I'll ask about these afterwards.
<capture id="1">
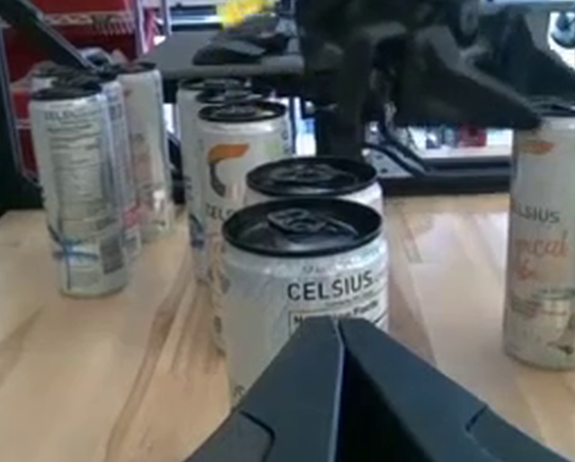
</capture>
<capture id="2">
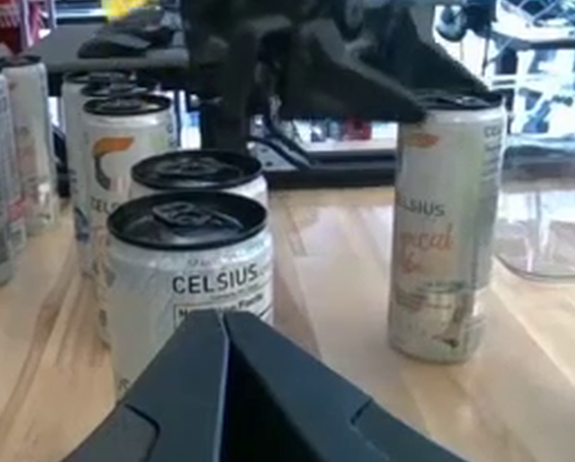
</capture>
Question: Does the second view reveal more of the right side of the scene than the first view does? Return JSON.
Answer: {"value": "yes"}

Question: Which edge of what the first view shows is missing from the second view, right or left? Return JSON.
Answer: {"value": "left"}

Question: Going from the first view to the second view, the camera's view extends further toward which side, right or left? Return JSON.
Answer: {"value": "right"}

